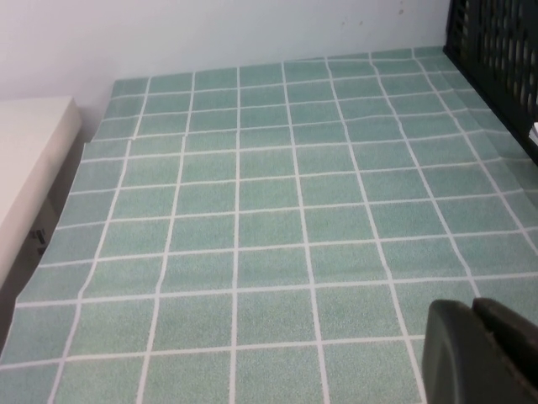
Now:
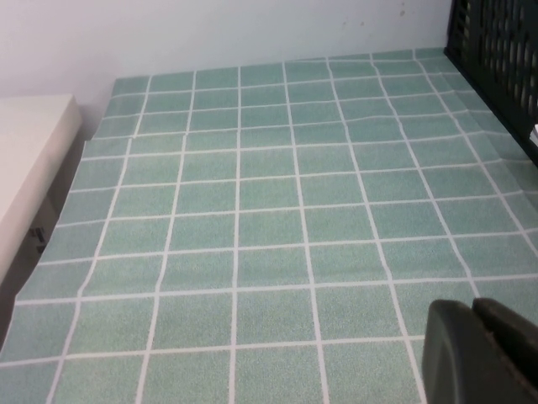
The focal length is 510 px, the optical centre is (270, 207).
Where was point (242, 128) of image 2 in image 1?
[241, 128]
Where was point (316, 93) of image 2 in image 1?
[315, 93]
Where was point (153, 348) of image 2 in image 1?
[153, 349]
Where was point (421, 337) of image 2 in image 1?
[421, 336]
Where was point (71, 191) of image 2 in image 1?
[71, 193]
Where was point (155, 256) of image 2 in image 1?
[155, 257]
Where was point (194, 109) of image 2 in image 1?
[193, 110]
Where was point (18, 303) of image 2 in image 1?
[18, 305]
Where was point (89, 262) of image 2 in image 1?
[89, 263]
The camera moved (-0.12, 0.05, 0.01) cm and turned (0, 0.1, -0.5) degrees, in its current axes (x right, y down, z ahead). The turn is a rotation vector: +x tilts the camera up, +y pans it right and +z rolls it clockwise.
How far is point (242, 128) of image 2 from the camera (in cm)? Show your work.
Match in image 1: (241, 128)
Lens distortion: small
With the camera's turn undone = (241, 128) rotated by (0, -0.1, 0.5) degrees = (241, 128)
Parallax in x = 241 − 242 = -1 px, too small to triangulate
Estimated depth ≈ 46.8 cm
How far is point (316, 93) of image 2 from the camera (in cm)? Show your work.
Match in image 1: (315, 93)
Lens distortion: small
With the camera's turn undone = (315, 93) rotated by (0, -0.1, 0.5) degrees = (315, 93)
Parallax in x = 315 − 316 = -1 px, too small to triangulate
Estimated depth ≈ 51.2 cm
